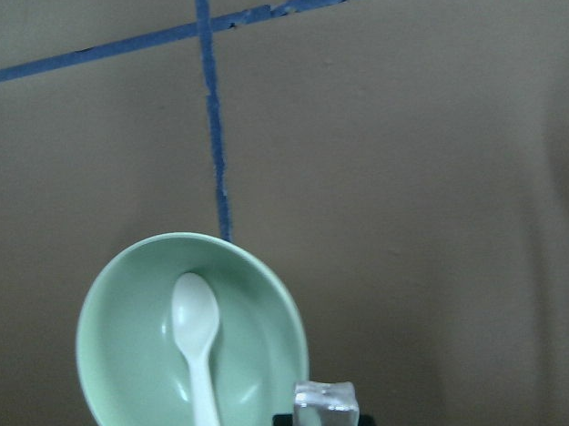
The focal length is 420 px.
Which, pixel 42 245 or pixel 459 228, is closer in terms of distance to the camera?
pixel 459 228

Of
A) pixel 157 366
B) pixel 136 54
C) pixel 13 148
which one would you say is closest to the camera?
pixel 157 366

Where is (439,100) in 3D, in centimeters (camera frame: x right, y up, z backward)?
(9.3, 6.8, -25.2)

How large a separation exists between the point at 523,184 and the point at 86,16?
1.053 ft

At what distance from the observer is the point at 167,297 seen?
275mm

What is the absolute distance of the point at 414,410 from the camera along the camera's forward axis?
0.252m

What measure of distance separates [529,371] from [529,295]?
44 mm

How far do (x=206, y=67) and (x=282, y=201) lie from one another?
0.351ft

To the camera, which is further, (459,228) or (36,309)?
(36,309)

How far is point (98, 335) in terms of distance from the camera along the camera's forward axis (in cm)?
25.1

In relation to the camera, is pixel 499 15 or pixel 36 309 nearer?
pixel 499 15

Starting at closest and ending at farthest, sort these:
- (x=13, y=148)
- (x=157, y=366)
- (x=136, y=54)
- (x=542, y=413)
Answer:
(x=542, y=413)
(x=157, y=366)
(x=136, y=54)
(x=13, y=148)

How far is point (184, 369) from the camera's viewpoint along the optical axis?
27.9 centimetres

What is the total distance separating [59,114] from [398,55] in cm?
24.7

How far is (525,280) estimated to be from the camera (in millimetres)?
240

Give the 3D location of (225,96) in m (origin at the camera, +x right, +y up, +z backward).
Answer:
(-0.040, 0.079, -0.285)

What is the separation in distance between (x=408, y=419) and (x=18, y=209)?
0.316 metres

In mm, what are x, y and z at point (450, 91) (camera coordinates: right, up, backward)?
(99, 73, -251)

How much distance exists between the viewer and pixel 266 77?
278 mm

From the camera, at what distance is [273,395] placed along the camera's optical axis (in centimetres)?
25.8

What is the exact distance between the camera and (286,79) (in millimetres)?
275

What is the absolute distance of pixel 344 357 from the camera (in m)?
0.263

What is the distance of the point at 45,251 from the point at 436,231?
0.280m
